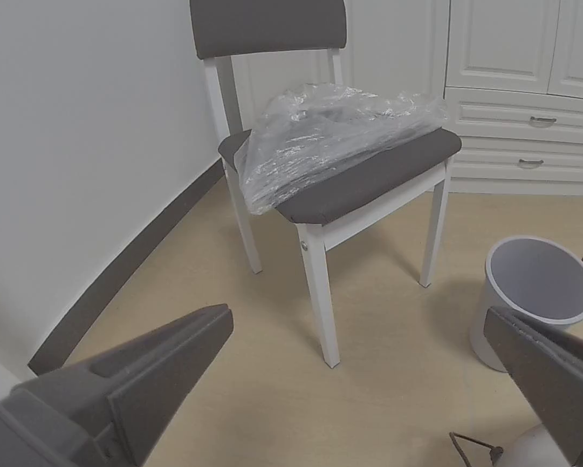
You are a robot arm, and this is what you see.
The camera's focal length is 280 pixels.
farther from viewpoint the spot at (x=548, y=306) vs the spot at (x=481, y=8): The spot at (x=481, y=8).
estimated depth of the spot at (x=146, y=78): 85cm.
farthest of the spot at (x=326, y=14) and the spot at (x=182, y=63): The spot at (x=182, y=63).
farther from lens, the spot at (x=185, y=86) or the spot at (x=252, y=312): The spot at (x=185, y=86).
